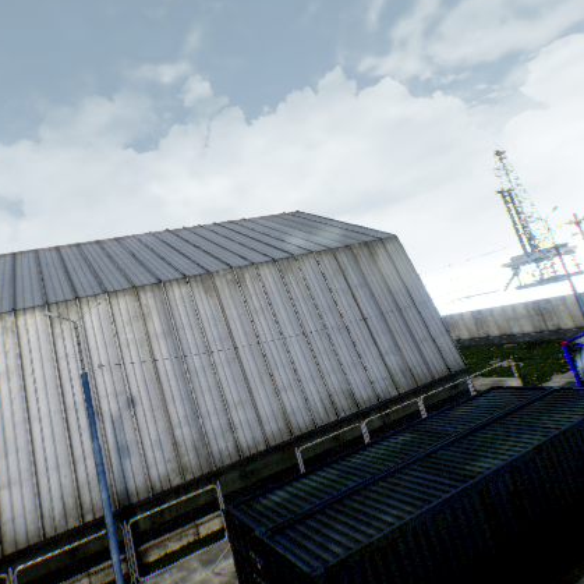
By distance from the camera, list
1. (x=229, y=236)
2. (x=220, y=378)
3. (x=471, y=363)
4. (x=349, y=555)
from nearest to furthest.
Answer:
(x=349, y=555), (x=220, y=378), (x=229, y=236), (x=471, y=363)

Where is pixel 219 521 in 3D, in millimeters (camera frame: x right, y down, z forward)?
(-3256, 9784, 20672)

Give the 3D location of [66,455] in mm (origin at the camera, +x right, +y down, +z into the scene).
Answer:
(-9726, 6886, 19394)

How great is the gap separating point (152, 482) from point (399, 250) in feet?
69.9

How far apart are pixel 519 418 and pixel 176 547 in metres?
14.2

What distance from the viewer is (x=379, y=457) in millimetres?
15236

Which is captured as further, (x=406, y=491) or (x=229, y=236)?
(x=229, y=236)

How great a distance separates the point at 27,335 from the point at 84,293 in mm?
3360

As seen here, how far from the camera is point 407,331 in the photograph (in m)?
29.6

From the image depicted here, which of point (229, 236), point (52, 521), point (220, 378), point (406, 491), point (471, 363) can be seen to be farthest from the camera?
point (471, 363)

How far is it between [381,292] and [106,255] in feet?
60.8

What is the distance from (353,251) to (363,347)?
21.6ft

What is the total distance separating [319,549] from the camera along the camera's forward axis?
10.5m

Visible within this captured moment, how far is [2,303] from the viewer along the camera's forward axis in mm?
21384

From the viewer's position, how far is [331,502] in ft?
41.3

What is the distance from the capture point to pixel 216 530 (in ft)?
67.0

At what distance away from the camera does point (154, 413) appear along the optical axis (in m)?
21.5

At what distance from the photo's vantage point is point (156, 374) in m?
22.1

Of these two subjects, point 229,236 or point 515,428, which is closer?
point 515,428

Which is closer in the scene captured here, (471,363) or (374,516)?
(374,516)

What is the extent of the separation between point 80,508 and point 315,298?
15841 millimetres

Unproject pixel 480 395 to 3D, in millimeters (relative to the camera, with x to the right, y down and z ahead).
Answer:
(7402, 3952, 19412)

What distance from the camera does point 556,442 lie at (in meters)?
13.4
